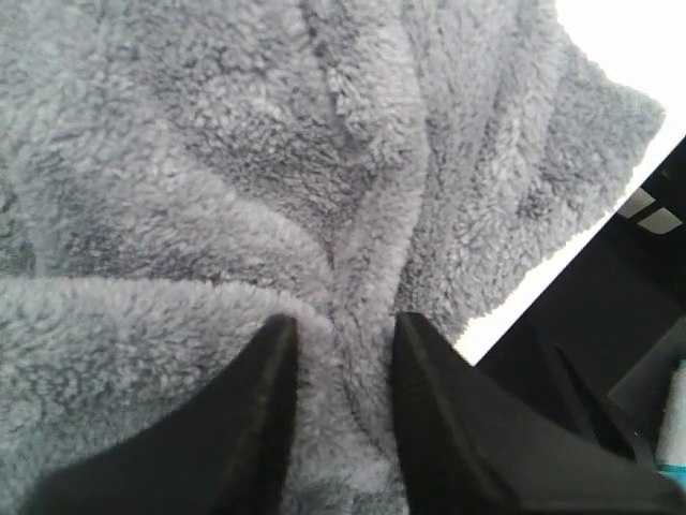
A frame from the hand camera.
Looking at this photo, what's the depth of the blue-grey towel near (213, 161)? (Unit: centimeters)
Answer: Approx. 12.0 cm.
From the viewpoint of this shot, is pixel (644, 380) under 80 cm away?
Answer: Yep.
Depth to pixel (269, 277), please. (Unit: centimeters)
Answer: Approx. 12.5 cm.
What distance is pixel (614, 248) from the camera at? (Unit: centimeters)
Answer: Approx. 34.5 cm.
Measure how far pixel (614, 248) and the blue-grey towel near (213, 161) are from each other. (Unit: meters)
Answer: Approx. 0.307 m.
